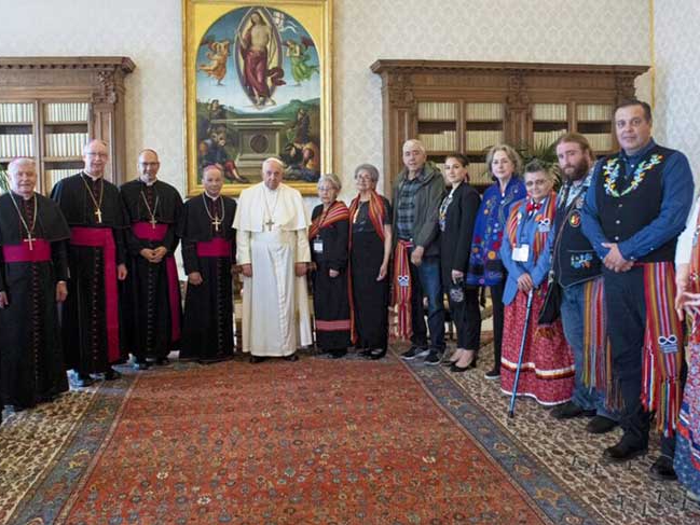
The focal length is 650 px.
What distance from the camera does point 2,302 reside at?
3706 millimetres

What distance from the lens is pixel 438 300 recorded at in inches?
195

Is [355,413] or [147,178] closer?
[355,413]

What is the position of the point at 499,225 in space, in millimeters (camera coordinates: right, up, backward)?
(998, 244, -4304)

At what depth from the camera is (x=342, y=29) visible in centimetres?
731

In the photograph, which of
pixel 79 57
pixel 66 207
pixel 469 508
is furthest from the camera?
pixel 79 57

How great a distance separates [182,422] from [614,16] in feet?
22.4

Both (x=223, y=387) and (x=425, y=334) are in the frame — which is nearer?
(x=223, y=387)

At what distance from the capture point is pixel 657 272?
283cm

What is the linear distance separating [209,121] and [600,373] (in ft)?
17.1

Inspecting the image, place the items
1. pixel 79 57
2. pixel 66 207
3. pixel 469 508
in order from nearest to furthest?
pixel 469 508
pixel 66 207
pixel 79 57

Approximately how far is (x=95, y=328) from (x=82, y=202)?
2.98ft

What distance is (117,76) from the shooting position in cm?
681

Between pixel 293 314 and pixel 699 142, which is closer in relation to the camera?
pixel 293 314

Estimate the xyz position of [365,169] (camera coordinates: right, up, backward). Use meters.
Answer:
(0.12, 0.75, -5.24)

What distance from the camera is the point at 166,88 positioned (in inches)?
281

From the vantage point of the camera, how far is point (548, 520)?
244 cm

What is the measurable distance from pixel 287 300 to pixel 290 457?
7.37ft

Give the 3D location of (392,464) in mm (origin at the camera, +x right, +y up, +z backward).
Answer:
(196, -938, -3018)

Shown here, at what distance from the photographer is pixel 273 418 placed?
3.72m

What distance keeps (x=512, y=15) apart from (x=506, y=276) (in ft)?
14.3

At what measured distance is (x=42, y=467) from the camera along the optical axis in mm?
3063

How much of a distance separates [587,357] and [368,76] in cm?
487
